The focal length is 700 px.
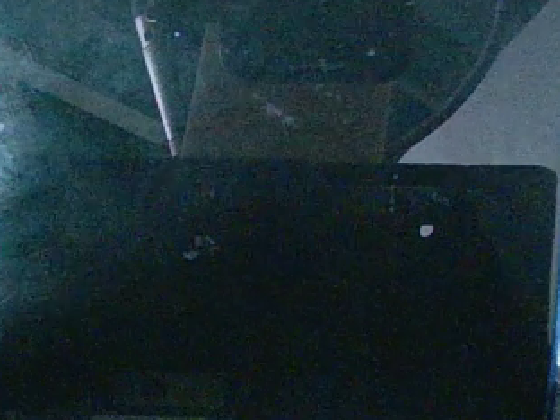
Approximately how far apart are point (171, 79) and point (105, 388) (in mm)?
37

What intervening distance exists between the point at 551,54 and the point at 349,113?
2.3 centimetres

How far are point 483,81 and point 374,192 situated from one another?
1.7 centimetres

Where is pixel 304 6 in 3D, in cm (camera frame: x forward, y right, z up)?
(7.3, 0.3, 2.2)

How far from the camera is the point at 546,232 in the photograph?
80 millimetres

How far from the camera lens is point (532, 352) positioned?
83mm

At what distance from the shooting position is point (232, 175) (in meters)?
0.077

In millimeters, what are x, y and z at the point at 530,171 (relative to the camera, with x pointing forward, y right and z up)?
(78, 28, 4)

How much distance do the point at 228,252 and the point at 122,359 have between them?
0.018 metres

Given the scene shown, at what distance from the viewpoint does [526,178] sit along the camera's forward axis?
3.09 inches

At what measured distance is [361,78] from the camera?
0.075m

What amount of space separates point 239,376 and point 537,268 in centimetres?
3.6

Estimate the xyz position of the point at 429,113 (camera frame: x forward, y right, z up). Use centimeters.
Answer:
(7.6, 1.6, 1.1)

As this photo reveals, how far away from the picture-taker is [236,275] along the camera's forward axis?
0.080m

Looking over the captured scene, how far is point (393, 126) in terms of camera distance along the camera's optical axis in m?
0.077

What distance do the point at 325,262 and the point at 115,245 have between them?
0.079ft

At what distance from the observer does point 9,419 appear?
0.279 ft

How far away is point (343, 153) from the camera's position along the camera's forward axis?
0.077 metres
